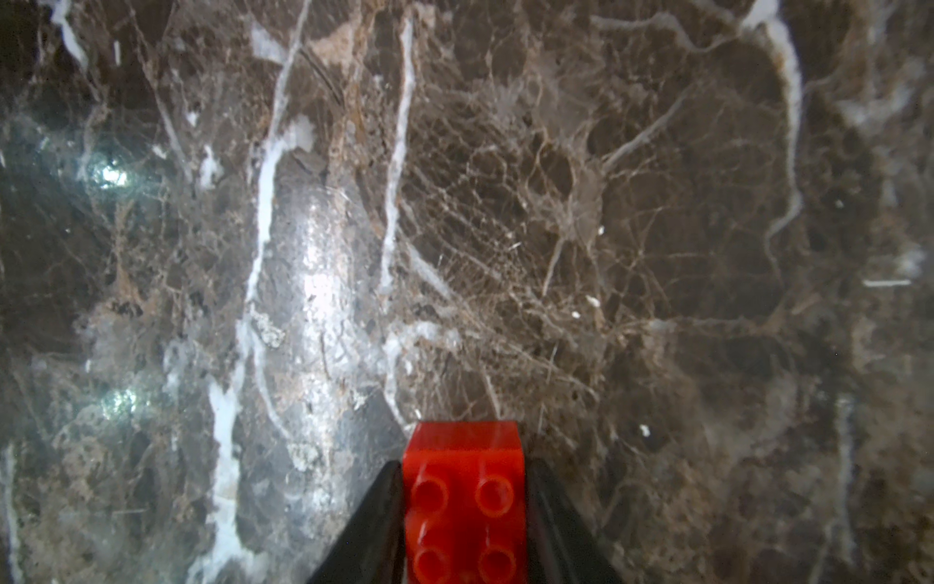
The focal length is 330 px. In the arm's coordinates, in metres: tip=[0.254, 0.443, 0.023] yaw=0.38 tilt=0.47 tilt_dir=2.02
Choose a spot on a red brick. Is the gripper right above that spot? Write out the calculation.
Red brick: at (464, 500)
Spot straight below the gripper: (467, 477)
Offset right in the image ≈ 0.000 m
Offset up in the image ≈ 0.001 m
Image right, in the arm's axes = (cos(yaw), sin(yaw)) = (cos(0.38), sin(0.38)) = (0.929, 0.371)
Image up, in the arm's axes = (-sin(yaw), cos(yaw)) = (-0.371, 0.929)
Move = offset right · image right + offset up · image up = 0.000 · (0.929, 0.371) + 0.001 · (-0.371, 0.929) = (0.000, 0.001) m
Goal = tip + move = (0.254, 0.443) + (0.000, 0.001) = (0.254, 0.444) m
Distance to move = √(0.000² + 0.001²) = 0.001 m
Lined up (within 0.02 m)? 0.001 < 0.02, so yes
